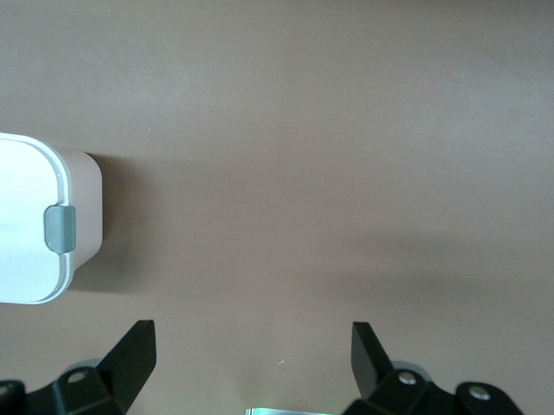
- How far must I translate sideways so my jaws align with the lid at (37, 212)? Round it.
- 30 cm to the left
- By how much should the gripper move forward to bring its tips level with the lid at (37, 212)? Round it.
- 27 cm
